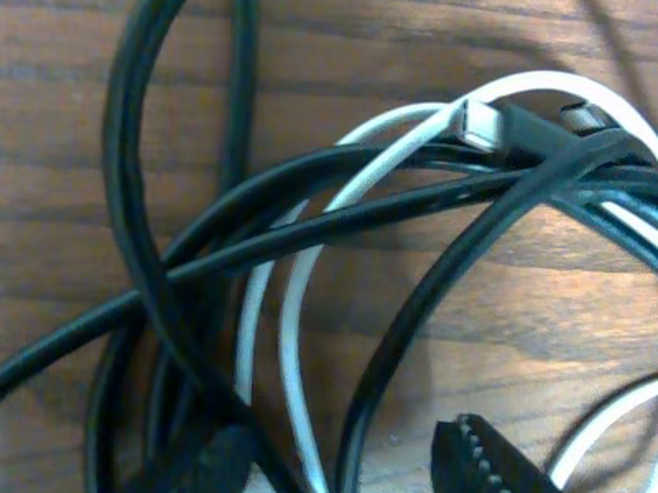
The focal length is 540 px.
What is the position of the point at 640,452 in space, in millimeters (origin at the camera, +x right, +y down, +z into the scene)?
(75, 49, 124)

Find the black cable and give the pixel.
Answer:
[139,209]

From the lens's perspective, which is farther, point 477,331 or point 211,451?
point 477,331

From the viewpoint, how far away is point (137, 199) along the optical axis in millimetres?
94

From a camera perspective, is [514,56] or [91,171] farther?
[514,56]

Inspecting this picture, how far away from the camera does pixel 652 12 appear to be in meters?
0.12

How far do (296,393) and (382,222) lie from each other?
3.6 centimetres

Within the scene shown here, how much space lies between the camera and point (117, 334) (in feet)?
0.30

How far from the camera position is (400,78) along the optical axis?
10.8 cm

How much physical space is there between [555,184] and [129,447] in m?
0.09

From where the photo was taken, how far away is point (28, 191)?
91 mm

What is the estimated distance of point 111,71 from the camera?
9.4cm

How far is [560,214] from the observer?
11.8 centimetres

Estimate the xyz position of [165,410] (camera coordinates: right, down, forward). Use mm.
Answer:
(-29, 29, 94)

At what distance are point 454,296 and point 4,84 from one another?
91mm

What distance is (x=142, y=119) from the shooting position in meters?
0.10

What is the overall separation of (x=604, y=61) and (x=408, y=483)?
0.338ft

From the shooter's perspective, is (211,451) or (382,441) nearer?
(211,451)
